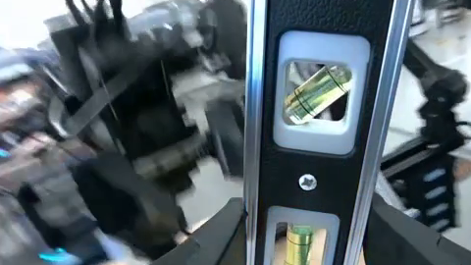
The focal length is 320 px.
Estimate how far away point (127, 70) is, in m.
0.232
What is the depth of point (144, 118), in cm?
23.9
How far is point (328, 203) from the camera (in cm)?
9.3
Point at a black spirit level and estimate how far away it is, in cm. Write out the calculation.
Location: (323, 86)
Endpoints: (244, 151), (380, 156)
Apparent span = √((380 − 244)² + (156 − 151)²) = 136 px
Physical span ≈ 3.8 cm
Depth = focal length × physical span ÷ apparent span = 320 × 3.8 ÷ 136 = 8.9 cm
